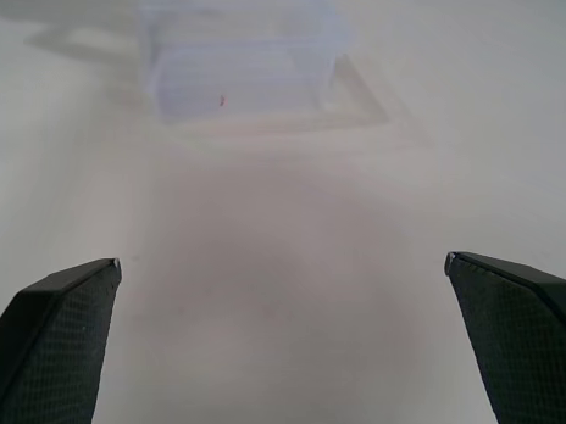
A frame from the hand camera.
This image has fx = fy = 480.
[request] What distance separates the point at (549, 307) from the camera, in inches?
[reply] Around 2.9in
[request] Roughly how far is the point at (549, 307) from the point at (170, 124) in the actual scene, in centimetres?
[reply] Around 24.3cm
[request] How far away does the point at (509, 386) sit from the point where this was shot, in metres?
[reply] Around 0.082m
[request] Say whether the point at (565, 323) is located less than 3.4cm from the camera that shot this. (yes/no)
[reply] No
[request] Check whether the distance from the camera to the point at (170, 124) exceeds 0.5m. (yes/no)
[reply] No
